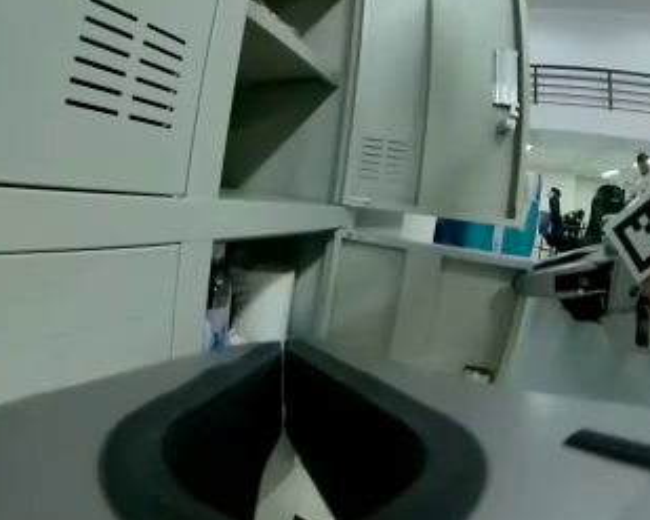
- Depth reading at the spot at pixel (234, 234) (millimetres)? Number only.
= 245
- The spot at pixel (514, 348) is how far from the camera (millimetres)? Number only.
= 404
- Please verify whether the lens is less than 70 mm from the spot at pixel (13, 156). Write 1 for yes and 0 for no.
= 0
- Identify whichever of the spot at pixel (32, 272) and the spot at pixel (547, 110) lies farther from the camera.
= spot at pixel (547, 110)
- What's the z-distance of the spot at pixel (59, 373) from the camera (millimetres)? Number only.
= 140
